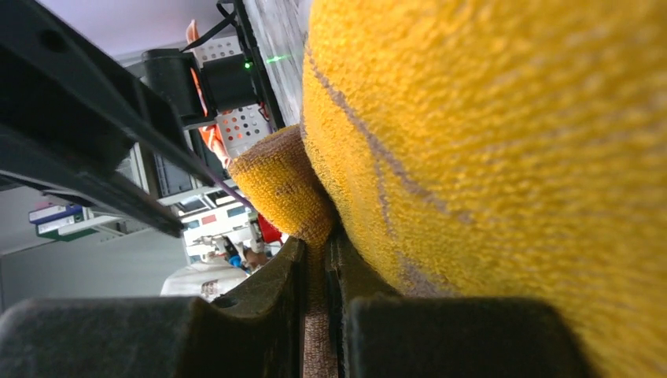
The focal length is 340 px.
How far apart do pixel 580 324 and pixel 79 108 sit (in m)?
0.216

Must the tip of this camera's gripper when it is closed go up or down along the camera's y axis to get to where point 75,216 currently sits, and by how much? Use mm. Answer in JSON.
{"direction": "down", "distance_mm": 142}

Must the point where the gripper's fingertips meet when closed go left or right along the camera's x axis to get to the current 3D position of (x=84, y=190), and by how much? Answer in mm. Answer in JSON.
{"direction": "left", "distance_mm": 97}

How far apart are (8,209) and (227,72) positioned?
2705mm

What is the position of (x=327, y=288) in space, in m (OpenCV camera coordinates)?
(-0.002, 0.023, 0.081)

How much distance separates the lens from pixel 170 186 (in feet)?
7.076

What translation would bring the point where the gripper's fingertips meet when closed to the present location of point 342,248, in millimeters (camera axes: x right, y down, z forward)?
(9, 1, -35)

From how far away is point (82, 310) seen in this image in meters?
0.033

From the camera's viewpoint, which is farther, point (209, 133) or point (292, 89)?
point (209, 133)

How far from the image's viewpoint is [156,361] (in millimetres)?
30

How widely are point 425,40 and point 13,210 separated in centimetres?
302.4

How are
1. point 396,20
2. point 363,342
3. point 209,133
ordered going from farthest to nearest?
1. point 209,133
2. point 396,20
3. point 363,342

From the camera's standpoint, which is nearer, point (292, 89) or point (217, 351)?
point (217, 351)

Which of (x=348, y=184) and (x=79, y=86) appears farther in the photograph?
(x=79, y=86)

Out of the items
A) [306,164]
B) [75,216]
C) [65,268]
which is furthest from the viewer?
[65,268]

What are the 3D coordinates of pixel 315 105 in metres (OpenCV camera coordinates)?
(-0.006, -0.024, 0.096)

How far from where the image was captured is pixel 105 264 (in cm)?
232.4

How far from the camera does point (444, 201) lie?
63 mm

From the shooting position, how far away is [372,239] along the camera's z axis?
0.099 meters

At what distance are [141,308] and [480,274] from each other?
0.176 ft

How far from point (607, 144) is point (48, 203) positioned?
2807mm

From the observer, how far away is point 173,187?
7.084 feet

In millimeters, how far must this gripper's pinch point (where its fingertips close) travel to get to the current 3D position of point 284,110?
194

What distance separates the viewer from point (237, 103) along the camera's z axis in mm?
431

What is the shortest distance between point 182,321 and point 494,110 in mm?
46

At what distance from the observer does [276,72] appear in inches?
11.45

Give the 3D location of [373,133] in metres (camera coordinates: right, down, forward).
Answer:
(0.008, -0.013, 0.074)
